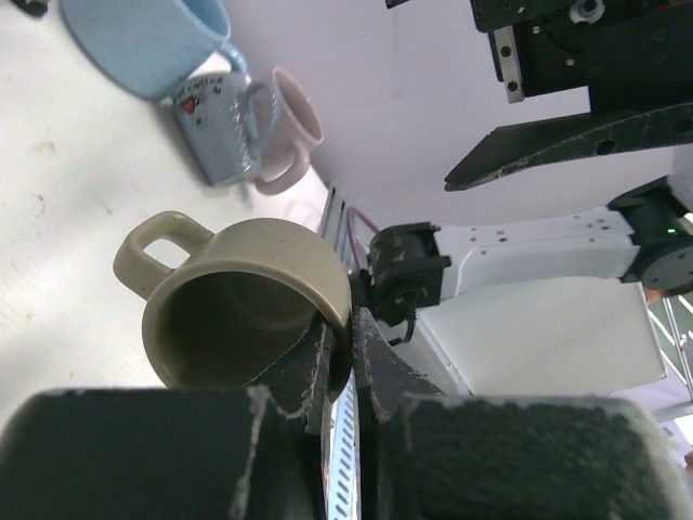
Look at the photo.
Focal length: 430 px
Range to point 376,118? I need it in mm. About 669mm
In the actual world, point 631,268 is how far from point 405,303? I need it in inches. About 9.0in
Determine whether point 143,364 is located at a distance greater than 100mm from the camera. Yep
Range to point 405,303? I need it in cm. About 41.8cm
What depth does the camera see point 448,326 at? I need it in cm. About 88.9cm
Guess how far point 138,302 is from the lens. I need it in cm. About 26.8cm
